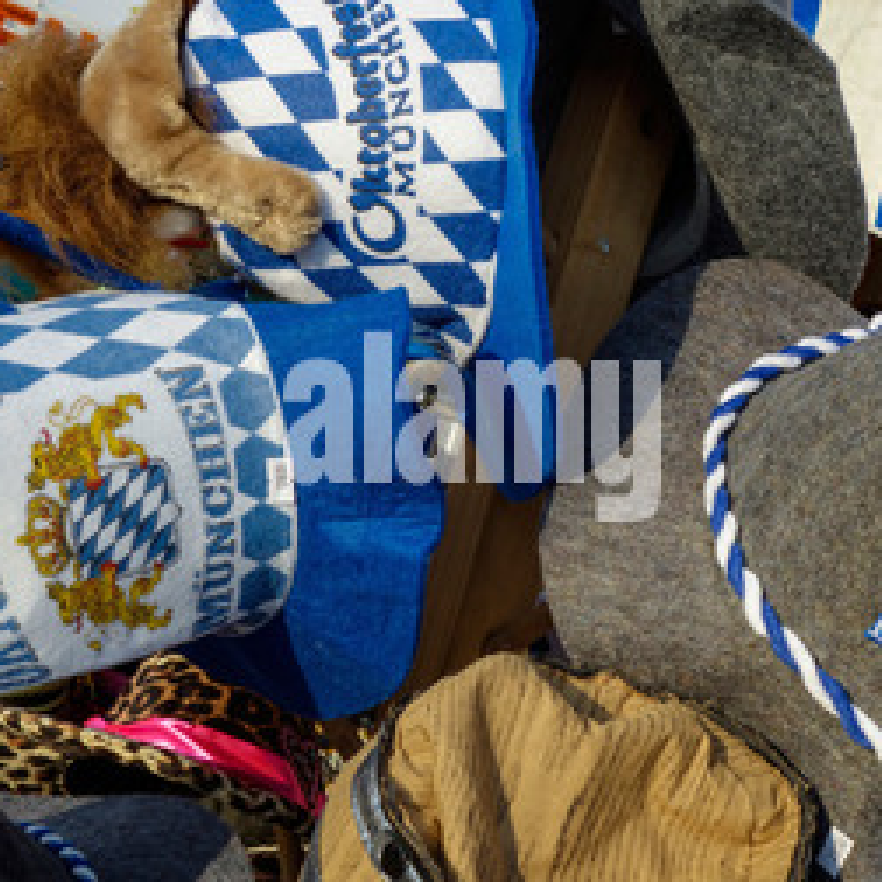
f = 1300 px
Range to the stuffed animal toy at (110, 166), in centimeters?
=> 68.4 cm
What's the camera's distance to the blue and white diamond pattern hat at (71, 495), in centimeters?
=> 56.3 cm
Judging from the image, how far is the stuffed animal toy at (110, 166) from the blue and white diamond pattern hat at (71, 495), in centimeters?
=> 21.0 cm
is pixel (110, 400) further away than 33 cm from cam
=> Yes
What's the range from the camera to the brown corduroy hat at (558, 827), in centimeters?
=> 54.2 cm
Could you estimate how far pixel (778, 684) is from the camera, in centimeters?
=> 60.4 cm
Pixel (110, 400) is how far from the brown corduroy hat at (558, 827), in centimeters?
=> 27.0 cm
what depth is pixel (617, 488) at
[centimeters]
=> 69.6 cm
